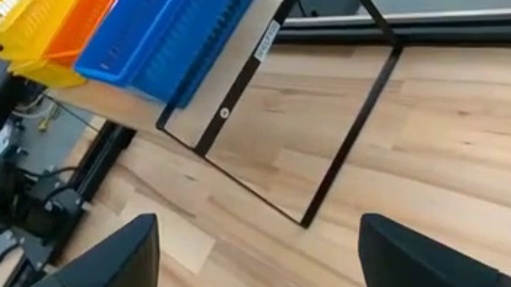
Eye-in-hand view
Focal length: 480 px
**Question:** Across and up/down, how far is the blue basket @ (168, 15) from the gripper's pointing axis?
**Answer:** It's 4.9 cm to the left and 2.6 cm up in the gripper's frame.

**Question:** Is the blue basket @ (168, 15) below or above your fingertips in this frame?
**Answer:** The blue basket @ (168, 15) appears above the fingertips in the frame.

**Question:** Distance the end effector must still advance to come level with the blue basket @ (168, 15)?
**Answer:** Looks like 26.4 cm.

